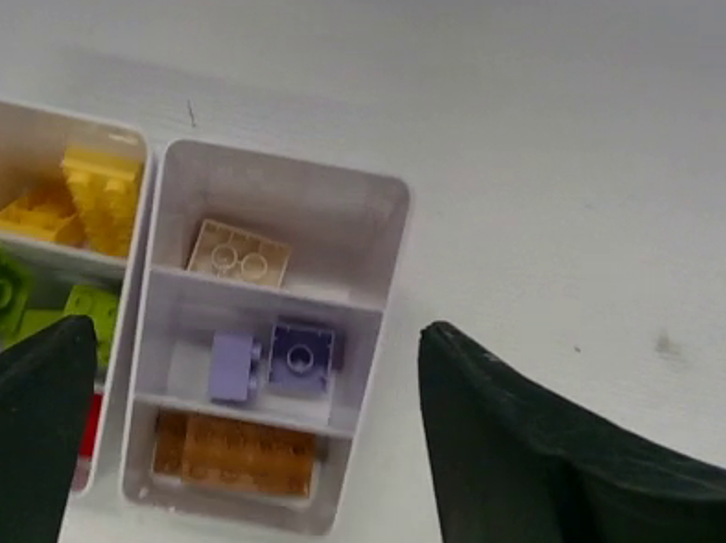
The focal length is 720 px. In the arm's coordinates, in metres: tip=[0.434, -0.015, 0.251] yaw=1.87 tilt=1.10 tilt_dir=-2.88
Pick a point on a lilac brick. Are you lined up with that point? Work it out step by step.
Lilac brick: pixel (234, 350)
Spot straight below the gripper: (242, 380)
Gap right in the image ≈ -0.004 m
Gap up in the image ≈ 0.016 m
Image right, in the arm's axes = (cos(yaw), sin(yaw)) = (cos(1.87), sin(1.87)) = (-0.295, 0.956)
Image up, in the arm's axes = (-sin(yaw), cos(yaw)) = (-0.956, -0.295)
Move = gap right × image right + gap up × image up = -0.004 × (-0.295, 0.956) + 0.016 × (-0.956, -0.295) = (-0.014, -0.009) m
Goal = tip + move = (0.434, -0.015) + (-0.014, -0.009) = (0.420, -0.024) m
Distance to move = √((-0.014)² + (-0.009)²) = 0.017 m
Lined up (within 0.02 m)? 0.017 < 0.02, so yes
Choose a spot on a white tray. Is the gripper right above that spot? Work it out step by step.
White tray: pixel (341, 218)
Spot straight below the gripper: (242, 380)
Gap right in the image ≈ 0.044 m
Gap up in the image ≈ 0.070 m
Image right, in the arm's axes = (cos(yaw), sin(yaw)) = (cos(1.87), sin(1.87)) = (-0.295, 0.956)
Image up, in the arm's axes = (-sin(yaw), cos(yaw)) = (-0.956, -0.295)
Move = gap right × image right + gap up × image up = 0.044 × (-0.295, 0.956) + 0.070 × (-0.956, -0.295) = (-0.080, 0.021) m
Goal = tip + move = (0.434, -0.015) + (-0.080, 0.021) = (0.354, 0.006) m
Distance to move = √((-0.080)² + 0.021²) = 0.083 m
Lined up (within 0.02 m)? 0.083 ≥ 0.02, so no
